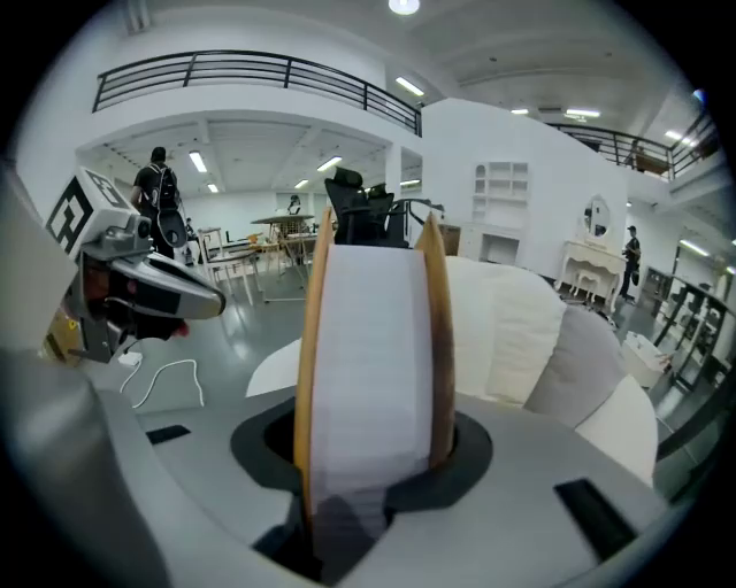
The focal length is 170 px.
Input: Length of the straight line joining the spot at pixel (x=475, y=256) and the spot at pixel (x=260, y=294) in meters?
Output: Roughly 3.04 m in a straight line.
Input: Length of the straight line joining the spot at pixel (x=303, y=295) and the spot at pixel (x=505, y=258) in meters?
Output: Roughly 3.28 m in a straight line.
Input: Length of the straight line joining the spot at pixel (x=244, y=231) and the spot at pixel (x=396, y=167) in meters?
Output: Roughly 6.13 m in a straight line.
